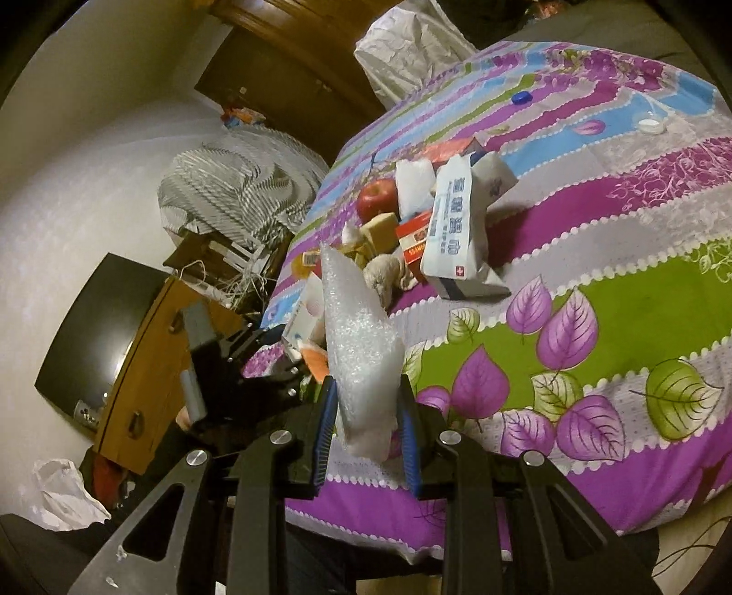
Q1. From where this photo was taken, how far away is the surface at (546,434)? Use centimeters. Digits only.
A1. 11.1

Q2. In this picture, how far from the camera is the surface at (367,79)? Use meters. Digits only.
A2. 1.505

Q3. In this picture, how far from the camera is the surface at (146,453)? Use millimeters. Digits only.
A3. 650

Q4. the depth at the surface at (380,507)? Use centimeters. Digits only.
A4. 15.9

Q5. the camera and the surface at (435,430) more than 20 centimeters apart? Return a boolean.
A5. false

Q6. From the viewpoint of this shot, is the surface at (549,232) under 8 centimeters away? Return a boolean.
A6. false

